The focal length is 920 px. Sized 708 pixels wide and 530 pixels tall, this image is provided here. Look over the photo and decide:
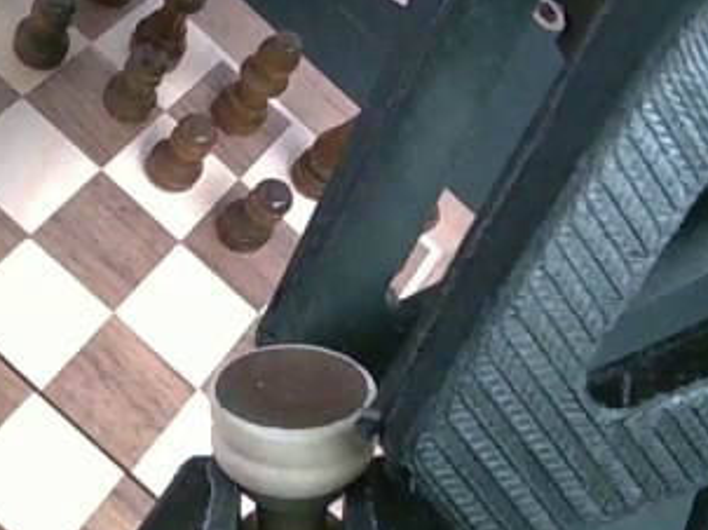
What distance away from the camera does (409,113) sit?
9.9cm

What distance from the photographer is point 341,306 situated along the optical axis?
9.9cm

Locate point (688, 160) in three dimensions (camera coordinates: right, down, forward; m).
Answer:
(0.025, -0.008, 0.070)

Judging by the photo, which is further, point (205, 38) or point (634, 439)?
point (205, 38)

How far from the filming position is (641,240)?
2.81 inches

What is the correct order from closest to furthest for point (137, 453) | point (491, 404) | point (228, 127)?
point (491, 404)
point (137, 453)
point (228, 127)

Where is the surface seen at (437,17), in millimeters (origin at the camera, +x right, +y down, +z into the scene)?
(9, -27, 99)

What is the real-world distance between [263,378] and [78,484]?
0.157 meters

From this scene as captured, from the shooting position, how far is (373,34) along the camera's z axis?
0.358 metres

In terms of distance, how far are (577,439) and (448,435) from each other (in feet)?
0.036

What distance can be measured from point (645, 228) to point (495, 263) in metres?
0.012

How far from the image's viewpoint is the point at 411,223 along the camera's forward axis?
0.331ft

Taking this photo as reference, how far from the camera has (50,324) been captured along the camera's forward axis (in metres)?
0.235

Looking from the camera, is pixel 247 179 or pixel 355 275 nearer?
pixel 355 275

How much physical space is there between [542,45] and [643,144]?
0.336 meters

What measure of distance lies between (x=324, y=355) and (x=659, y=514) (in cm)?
28.2

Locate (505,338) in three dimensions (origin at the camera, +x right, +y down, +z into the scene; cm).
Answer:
(1.1, 0.5, 6.9)

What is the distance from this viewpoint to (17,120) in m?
0.250

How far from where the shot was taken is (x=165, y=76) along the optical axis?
27.8 cm

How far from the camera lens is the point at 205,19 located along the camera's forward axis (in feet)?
0.960

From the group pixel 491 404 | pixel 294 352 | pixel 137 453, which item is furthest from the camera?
pixel 137 453

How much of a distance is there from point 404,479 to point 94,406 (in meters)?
0.173
